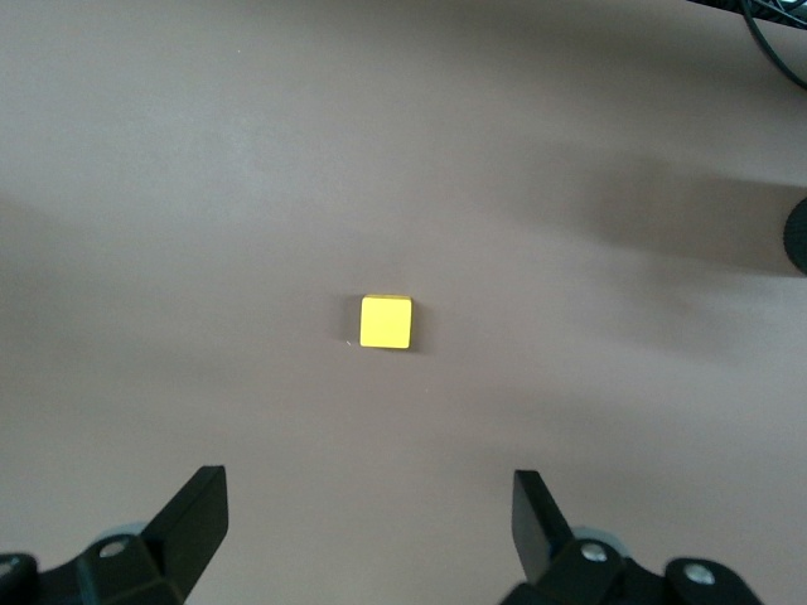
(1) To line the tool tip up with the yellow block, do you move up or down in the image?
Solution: up
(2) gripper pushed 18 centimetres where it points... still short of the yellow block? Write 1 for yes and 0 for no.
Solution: 1
